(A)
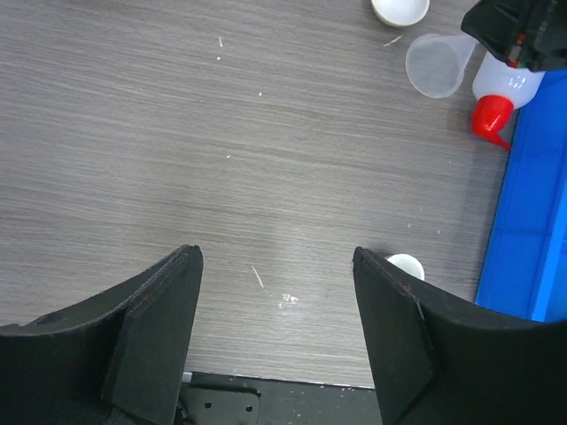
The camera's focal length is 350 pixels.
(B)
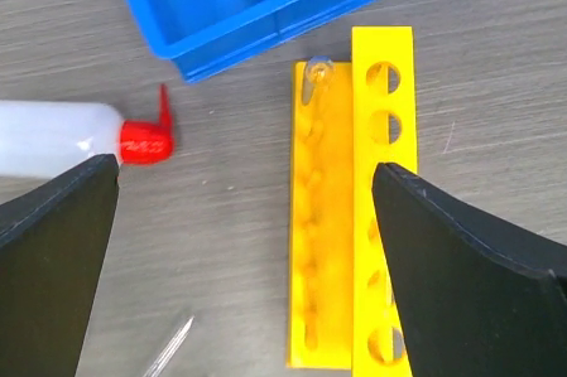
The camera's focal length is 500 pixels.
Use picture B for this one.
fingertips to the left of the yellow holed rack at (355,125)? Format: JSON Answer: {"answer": true}
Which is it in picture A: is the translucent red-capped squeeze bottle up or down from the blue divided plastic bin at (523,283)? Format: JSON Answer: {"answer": "up"}
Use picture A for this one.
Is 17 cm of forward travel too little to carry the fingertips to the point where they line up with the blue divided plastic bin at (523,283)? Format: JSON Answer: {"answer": false}
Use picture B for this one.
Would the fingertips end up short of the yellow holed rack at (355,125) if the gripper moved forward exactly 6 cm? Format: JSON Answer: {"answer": true}
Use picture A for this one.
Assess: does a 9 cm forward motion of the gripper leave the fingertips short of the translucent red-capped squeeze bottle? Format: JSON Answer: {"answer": true}
